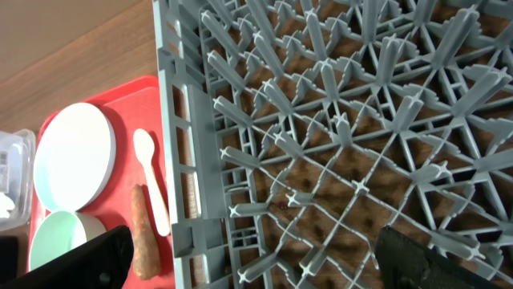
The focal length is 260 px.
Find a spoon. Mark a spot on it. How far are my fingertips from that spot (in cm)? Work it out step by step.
Where the fingertips would meet: pixel (253, 239), depth ≈ 9.5 cm
Spoon: pixel (143, 141), depth ≈ 38.5 cm
Ahead = object depth − fingertip depth = 38.5 − 9.5 = 29.0 cm
Right of the fingertips ≈ -16.4 cm
Down from the fingertips ≈ -3.8 cm
Distance = √(ahead² + right² + down²) = √(29.0² + (-16.4)² + (-3.8)²) = 33.5 cm
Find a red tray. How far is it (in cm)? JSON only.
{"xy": [129, 103], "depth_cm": 42.0}
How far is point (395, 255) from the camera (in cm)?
8.3
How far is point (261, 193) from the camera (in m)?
0.302
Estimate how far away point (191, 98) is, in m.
0.306
